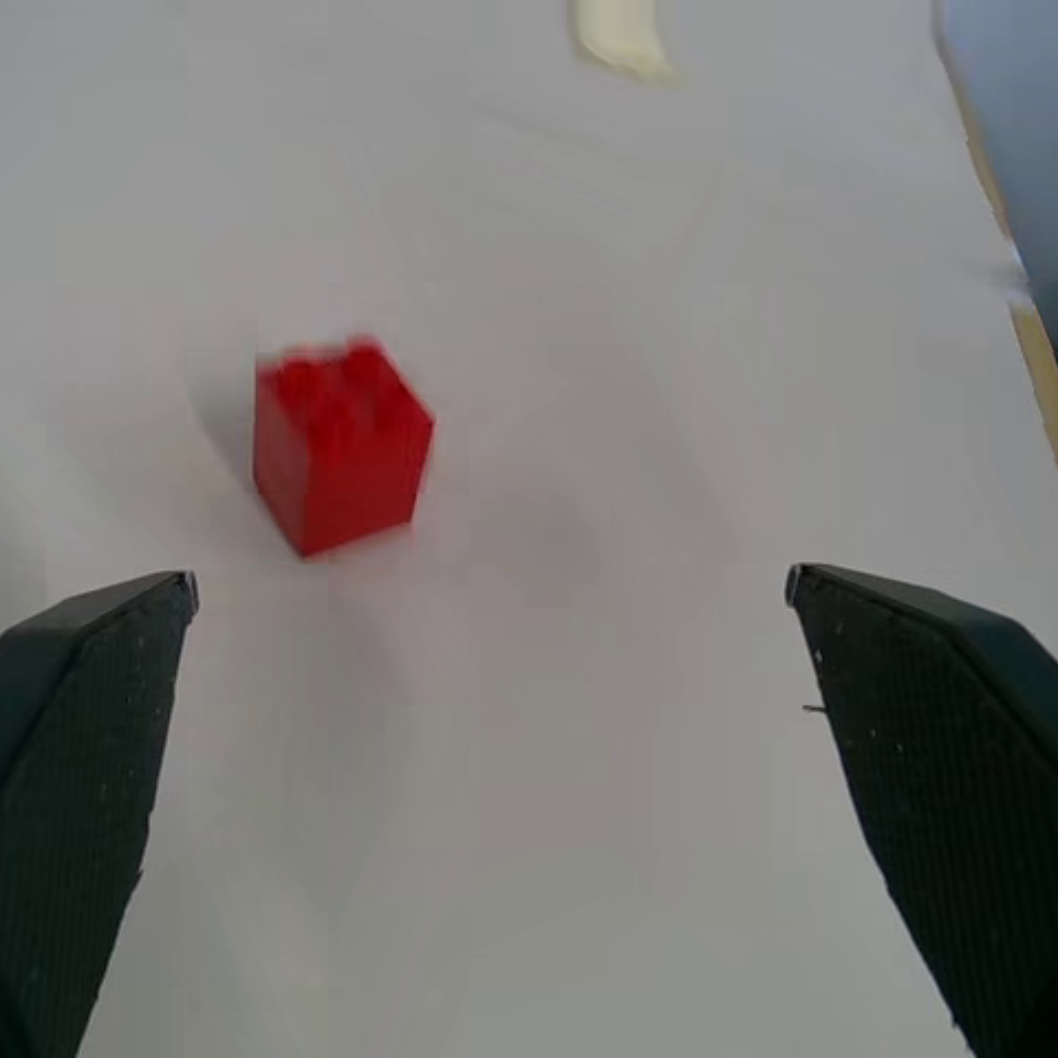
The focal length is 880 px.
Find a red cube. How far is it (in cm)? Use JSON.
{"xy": [338, 444], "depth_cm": 17.3}
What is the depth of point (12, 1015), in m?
0.06
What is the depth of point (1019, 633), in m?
0.07
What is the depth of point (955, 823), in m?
0.07
